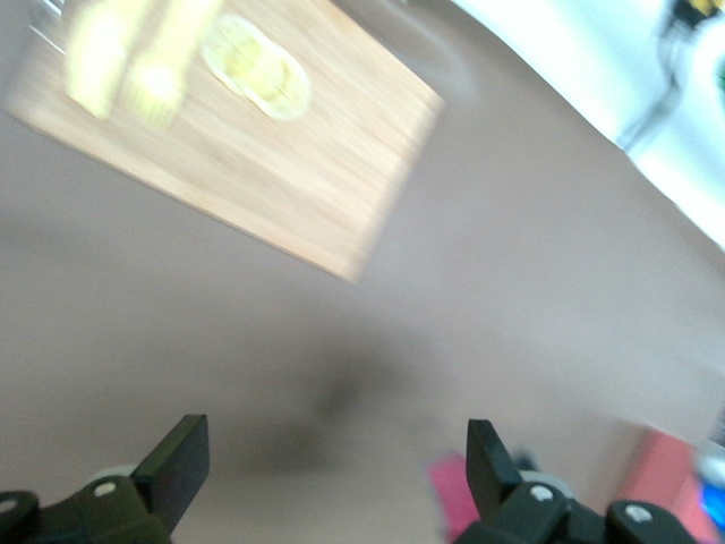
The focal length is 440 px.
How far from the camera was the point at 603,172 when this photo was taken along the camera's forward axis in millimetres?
672

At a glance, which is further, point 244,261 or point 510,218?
point 510,218

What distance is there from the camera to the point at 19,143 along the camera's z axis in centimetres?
35.6

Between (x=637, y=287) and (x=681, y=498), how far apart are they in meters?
0.380

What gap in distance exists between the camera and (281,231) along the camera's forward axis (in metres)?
0.465

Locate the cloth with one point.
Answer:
(450,500)

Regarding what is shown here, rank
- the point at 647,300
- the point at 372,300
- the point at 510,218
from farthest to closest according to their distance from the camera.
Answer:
the point at 647,300 → the point at 510,218 → the point at 372,300

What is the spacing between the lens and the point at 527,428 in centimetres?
71.5

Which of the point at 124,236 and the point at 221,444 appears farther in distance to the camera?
the point at 221,444

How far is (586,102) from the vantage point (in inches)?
23.98

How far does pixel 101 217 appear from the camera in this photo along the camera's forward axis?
1.287 ft

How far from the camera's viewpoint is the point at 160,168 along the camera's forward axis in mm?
399

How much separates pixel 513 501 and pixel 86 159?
1.380ft

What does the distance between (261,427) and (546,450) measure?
0.511 meters

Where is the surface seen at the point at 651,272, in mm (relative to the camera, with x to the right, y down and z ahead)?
(513, -8, 782)

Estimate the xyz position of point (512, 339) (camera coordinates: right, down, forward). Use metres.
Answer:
(0.219, 0.093, 0.655)

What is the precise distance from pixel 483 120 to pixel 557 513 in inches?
20.90

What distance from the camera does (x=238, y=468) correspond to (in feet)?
1.645
